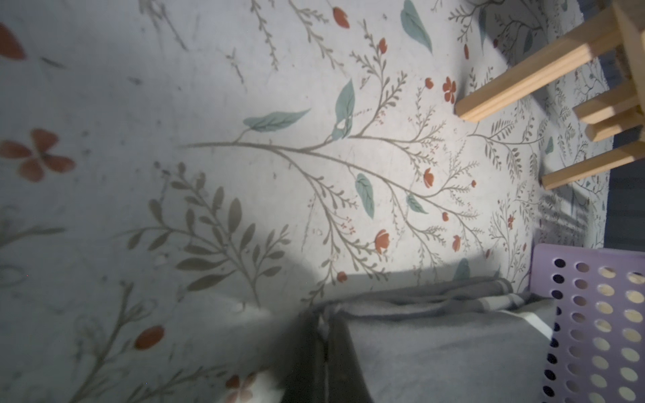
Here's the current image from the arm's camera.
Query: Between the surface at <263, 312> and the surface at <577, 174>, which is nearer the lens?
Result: surface at <263, 312>
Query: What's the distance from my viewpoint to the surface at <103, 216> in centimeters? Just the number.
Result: 6.4
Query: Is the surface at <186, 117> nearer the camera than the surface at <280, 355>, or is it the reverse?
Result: surface at <186, 117>
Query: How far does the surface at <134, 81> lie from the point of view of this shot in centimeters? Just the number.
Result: 6.6
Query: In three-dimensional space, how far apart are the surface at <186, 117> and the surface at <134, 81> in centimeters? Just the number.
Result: 1.5
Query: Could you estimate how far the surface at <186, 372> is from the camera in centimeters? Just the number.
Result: 7.6
